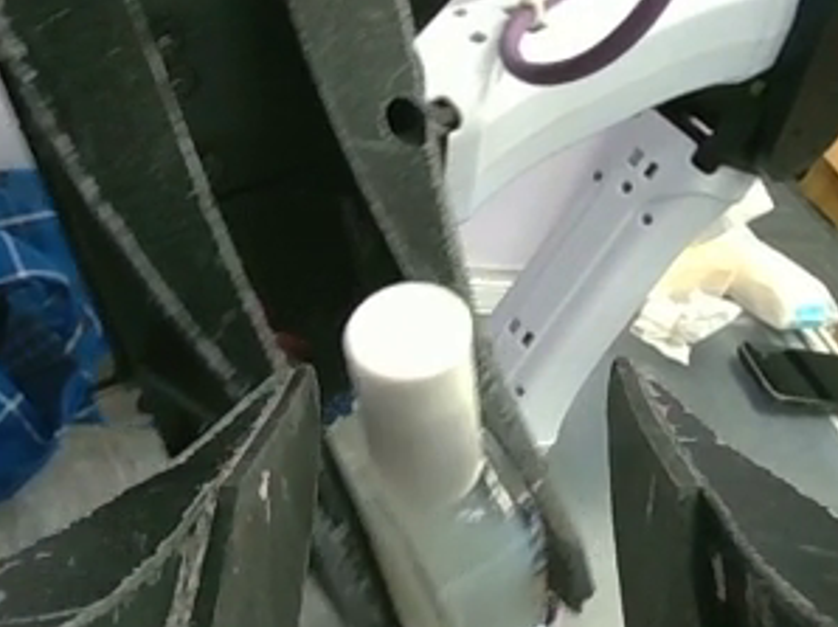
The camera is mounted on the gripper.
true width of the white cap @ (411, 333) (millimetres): 15
